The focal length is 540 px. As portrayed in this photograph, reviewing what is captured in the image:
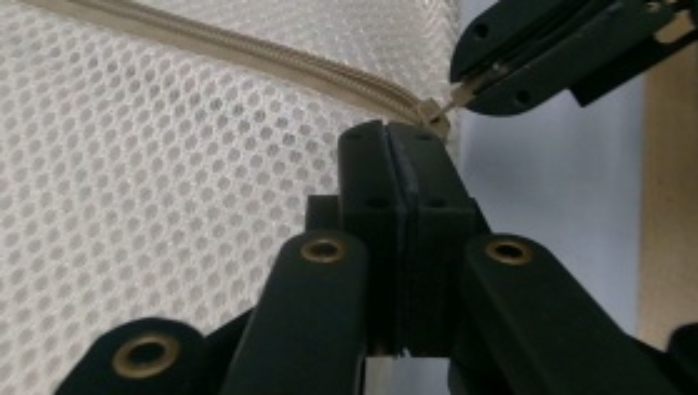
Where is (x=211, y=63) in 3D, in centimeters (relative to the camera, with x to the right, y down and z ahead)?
(-3.3, -3.2, 12.9)

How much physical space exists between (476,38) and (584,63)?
0.069 feet

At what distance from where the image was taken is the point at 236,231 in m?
0.106

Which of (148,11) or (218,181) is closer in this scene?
(218,181)

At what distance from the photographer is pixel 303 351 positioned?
4.9cm

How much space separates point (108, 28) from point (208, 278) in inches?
2.86

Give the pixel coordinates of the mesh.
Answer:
(71, 193)

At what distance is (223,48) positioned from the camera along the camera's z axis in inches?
5.26

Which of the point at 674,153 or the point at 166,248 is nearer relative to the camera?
the point at 166,248

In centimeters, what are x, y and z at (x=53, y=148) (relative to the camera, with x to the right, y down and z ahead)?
(-6.6, -1.1, 12.1)

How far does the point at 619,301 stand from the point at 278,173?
0.296 feet

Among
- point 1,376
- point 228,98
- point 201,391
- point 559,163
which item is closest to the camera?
point 201,391

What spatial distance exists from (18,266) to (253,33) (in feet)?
0.257

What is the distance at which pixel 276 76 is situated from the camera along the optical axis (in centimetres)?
12.9

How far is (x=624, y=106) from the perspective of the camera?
16.6 cm

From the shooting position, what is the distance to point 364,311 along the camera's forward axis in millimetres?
56

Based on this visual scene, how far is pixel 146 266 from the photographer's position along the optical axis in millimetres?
104

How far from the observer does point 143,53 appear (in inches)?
5.12
